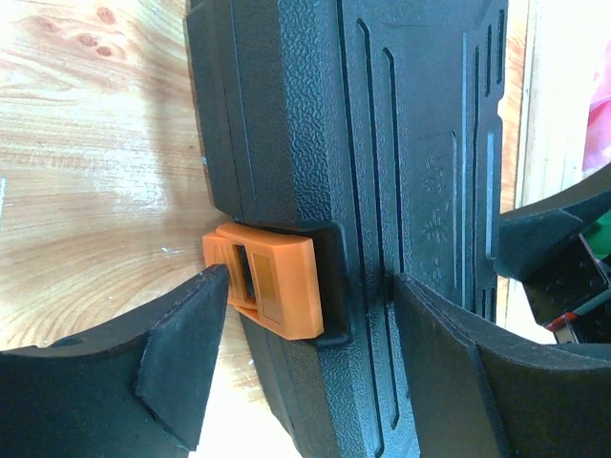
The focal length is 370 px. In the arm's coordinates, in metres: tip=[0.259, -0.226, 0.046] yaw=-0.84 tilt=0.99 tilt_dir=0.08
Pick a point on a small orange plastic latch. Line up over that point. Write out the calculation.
Small orange plastic latch: pixel (284, 304)
Where the gripper would land: (309, 278)
Gap right in the image ~ -0.023 m
Gap up in the image ~ -0.002 m
Image right, in the arm's axes = (cos(yaw), sin(yaw)) = (cos(-0.84), sin(-0.84)) = (0.667, -0.745)
Image up, in the arm's axes = (-sin(yaw), cos(yaw)) = (0.745, 0.667)
Move = gap right * image right + gap up * image up = -0.023 * (0.667, -0.745) + (-0.002) * (0.745, 0.667) = (-0.017, 0.016) m
Target = tip + move = (0.259, -0.226) + (-0.017, 0.016) = (0.242, -0.210) m
Distance to move = sqrt((-0.017)**2 + 0.016**2) = 0.023 m
Already lined up (within 0.02 m)? 0.023 >= 0.02, so no
